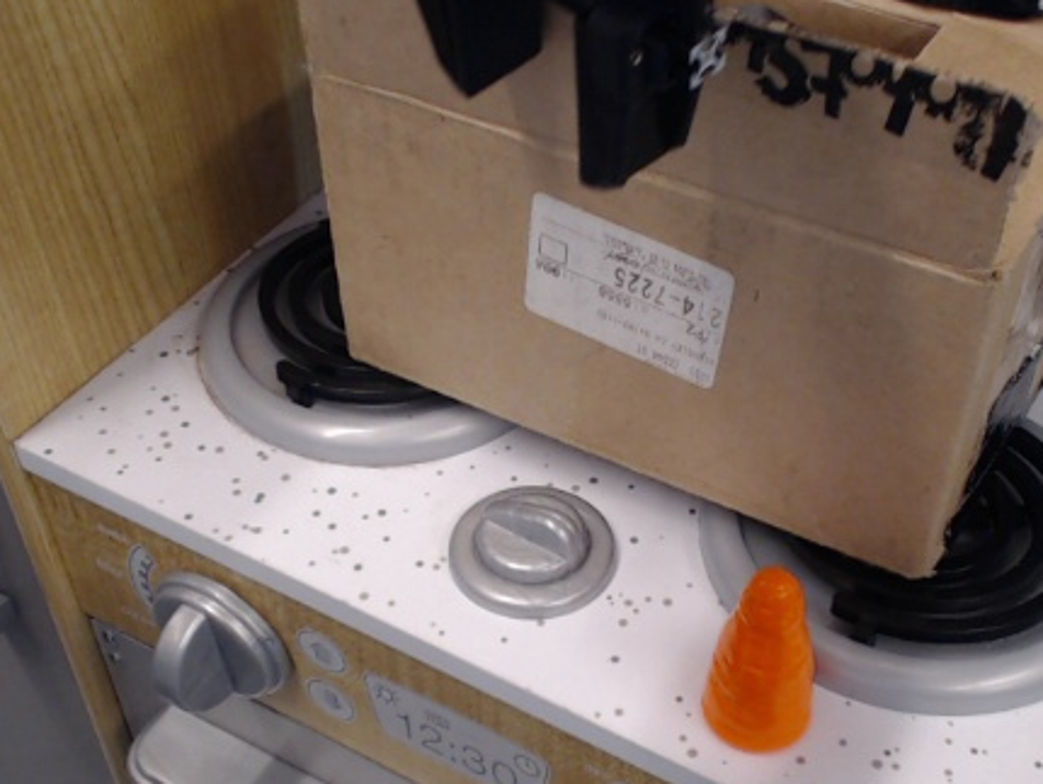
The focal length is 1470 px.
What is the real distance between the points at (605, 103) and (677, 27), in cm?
2.4
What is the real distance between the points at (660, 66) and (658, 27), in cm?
0.9
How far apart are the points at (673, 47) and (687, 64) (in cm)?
0.5
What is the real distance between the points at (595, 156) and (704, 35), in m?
0.045
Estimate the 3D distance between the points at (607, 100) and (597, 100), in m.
0.004
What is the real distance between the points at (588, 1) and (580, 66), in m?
0.014
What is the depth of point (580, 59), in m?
0.313
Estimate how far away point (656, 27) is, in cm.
30.3
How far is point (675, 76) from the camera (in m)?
0.307
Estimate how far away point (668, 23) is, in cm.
30.3
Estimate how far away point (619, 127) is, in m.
0.320
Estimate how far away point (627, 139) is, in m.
0.323
